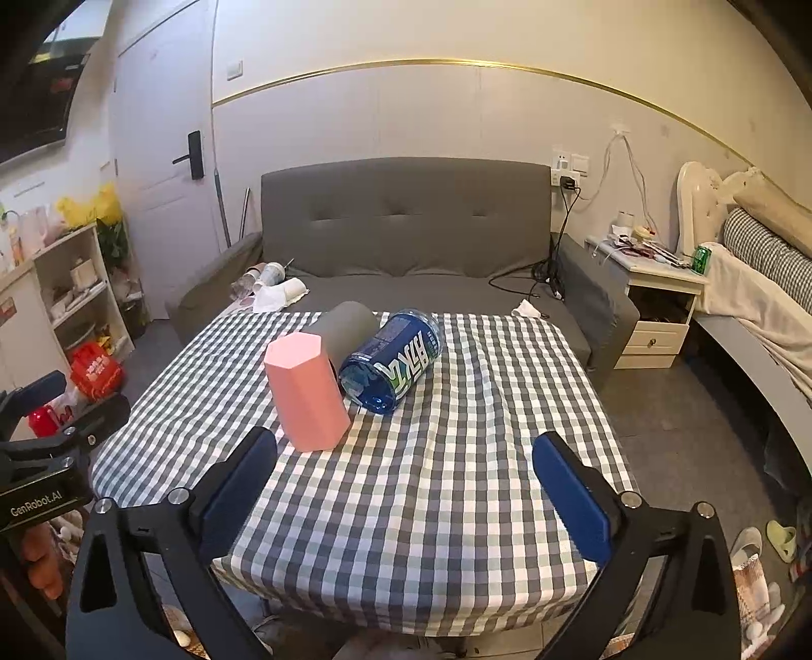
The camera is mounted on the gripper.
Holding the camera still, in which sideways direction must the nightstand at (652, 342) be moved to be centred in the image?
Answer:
left
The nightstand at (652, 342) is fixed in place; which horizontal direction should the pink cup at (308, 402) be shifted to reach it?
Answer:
right
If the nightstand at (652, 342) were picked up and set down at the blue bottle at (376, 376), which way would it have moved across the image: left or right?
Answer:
left
